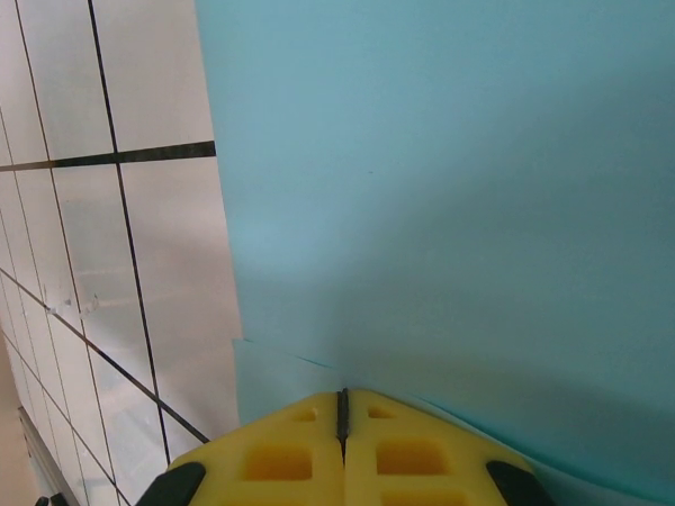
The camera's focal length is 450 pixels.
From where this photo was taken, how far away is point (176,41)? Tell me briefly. The estimated depth of point (176,41) from the camera is 4.6 inches.
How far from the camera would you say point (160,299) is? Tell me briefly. The range from the camera to point (160,299) is 6.3 inches.
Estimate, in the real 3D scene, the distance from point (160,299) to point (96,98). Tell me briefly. From point (160,299) to point (96,98) it is 3.2 inches.
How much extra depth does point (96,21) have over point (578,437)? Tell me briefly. The distance from the camera to point (96,21) exceeds that to point (578,437) by 3.5 inches.
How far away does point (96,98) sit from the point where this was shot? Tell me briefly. The depth of point (96,98) is 6.5 inches.
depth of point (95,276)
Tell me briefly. The distance between the lens and point (95,276) is 8.4 inches.
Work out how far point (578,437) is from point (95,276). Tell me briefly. Between point (578,437) and point (95,276), the distance is 8.5 inches.
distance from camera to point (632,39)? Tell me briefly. In this image, the depth of point (632,39) is roughly 1.9 inches.
